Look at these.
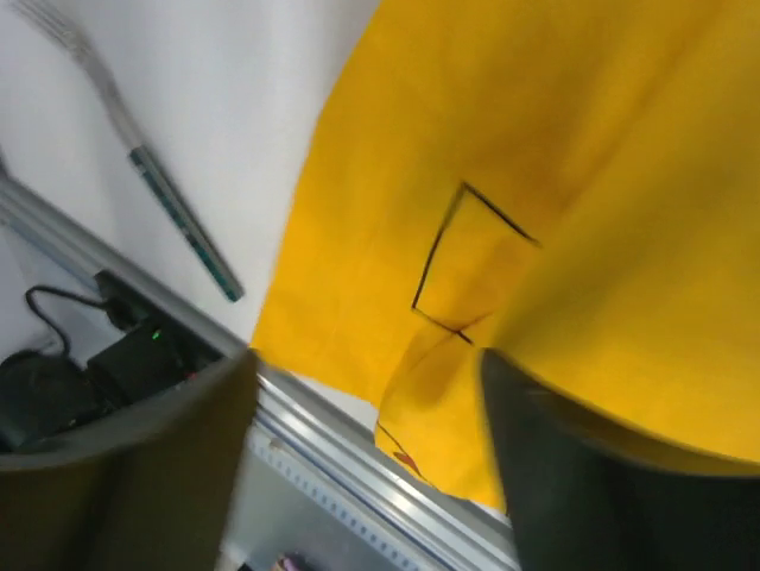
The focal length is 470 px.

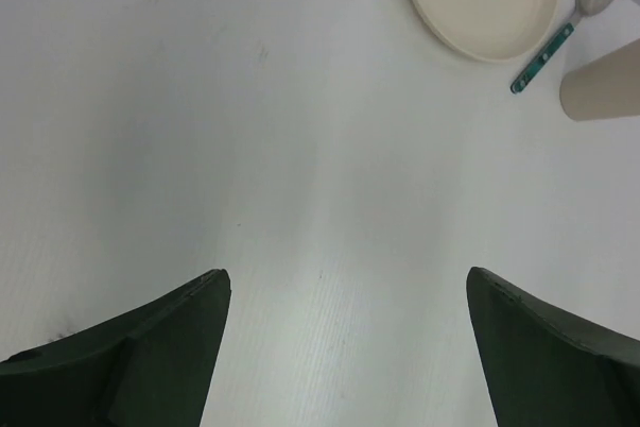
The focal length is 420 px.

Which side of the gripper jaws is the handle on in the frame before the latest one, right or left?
left
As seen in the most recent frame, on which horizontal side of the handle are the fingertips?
left
